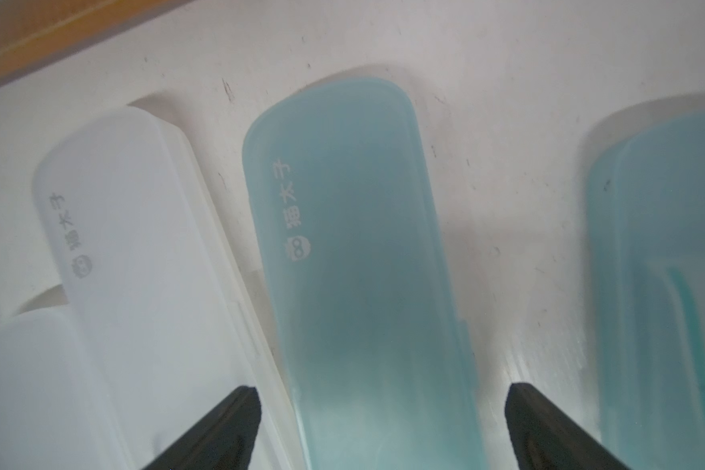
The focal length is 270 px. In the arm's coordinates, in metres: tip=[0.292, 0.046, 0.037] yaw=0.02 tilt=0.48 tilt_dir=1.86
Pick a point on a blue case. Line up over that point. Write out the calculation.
Blue case: at (349, 239)
Spot straight below the gripper: (375, 368)
Error right in the picture ~ -0.010 m
Error up in the picture ~ 0.050 m
Picture right, in the arm's axes = (cos(yaw), sin(yaw)) = (cos(0.02), sin(0.02)) = (1.000, 0.020)
Picture up, in the arm's axes = (-sin(yaw), cos(yaw)) = (-0.020, 1.000)
Move = error right * picture right + error up * picture up = -0.010 * (1.000, 0.020) + 0.050 * (-0.020, 1.000) = (-0.011, 0.050) m
Target = tip + move = (0.292, 0.046) + (-0.011, 0.050) = (0.281, 0.096) m
Length of the move = sqrt((-0.011)**2 + 0.050**2) = 0.051 m
Lined up before the move (within 0.02 m)? 0.051 >= 0.02, so no
